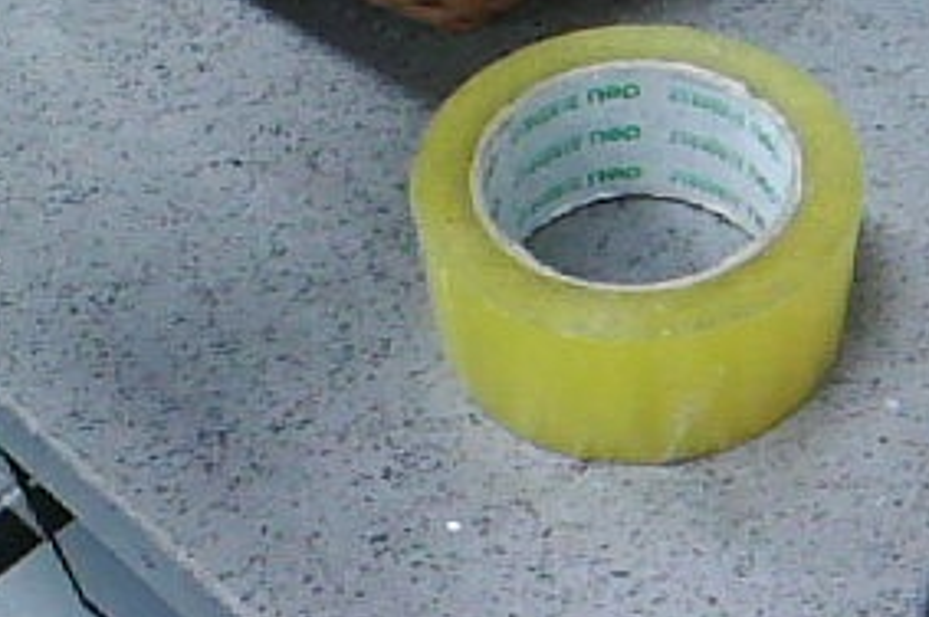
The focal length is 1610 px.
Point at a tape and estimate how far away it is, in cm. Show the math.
Position in the image: (677, 369)
Edge pixels: (421, 244), (855, 244)
Size in the image = 855 - 421 = 434 px
Actual size ≈ 10.2 cm
Depth = focal length · actual size / size in the image = 1610 · 10.2 / 434 = 37.8 cm
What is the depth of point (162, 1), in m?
0.526
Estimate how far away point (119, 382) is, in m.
0.422
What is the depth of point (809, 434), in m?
0.398
